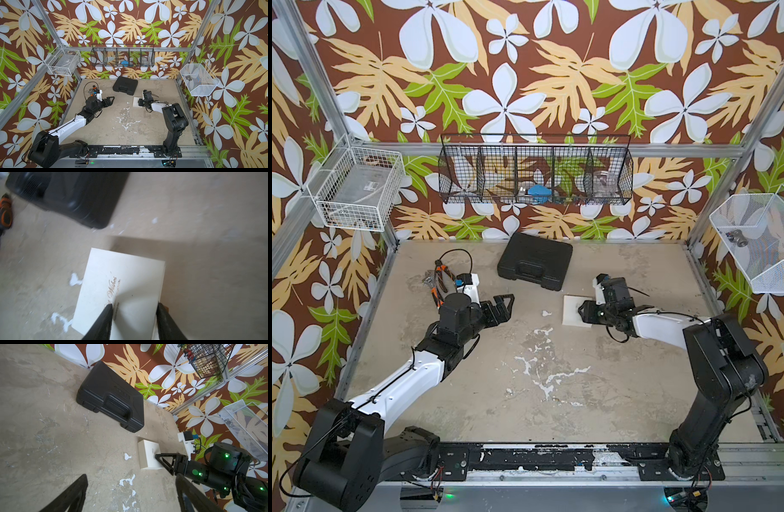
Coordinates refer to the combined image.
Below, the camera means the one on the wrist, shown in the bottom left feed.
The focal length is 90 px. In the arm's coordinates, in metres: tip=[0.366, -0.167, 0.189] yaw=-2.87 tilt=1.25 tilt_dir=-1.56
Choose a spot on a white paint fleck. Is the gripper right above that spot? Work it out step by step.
White paint fleck: at (127, 456)
Going straight down, the gripper lands at: (84, 495)
Offset right in the image ≈ 0.106 m
Offset up in the image ≈ 0.106 m
Image right, in the arm's axes = (cos(yaw), sin(yaw)) = (cos(-2.87), sin(-2.87)) = (-0.963, -0.268)
Image up, in the arm's axes = (-sin(yaw), cos(yaw)) = (0.268, -0.963)
Move = offset right × image right + offset up × image up = 0.106 × (-0.963, -0.268) + 0.106 × (0.268, -0.963) = (-0.074, -0.130) m
Target = tip + move = (0.366, -0.167) + (-0.074, -0.130) = (0.292, -0.297) m
Distance to move = √((-0.074)² + (-0.130)²) = 0.150 m
Lined up (within 0.02 m)? 0.150 ≥ 0.02, so no
